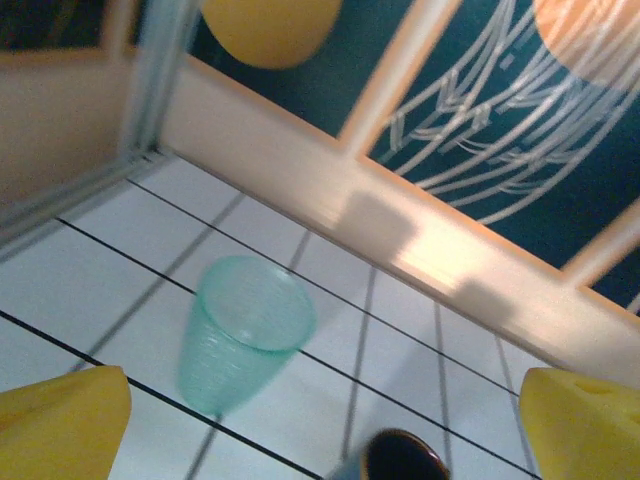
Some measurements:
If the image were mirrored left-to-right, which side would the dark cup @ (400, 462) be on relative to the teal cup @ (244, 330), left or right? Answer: left
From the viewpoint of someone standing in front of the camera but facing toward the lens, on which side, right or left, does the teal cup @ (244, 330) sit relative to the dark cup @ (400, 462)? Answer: right
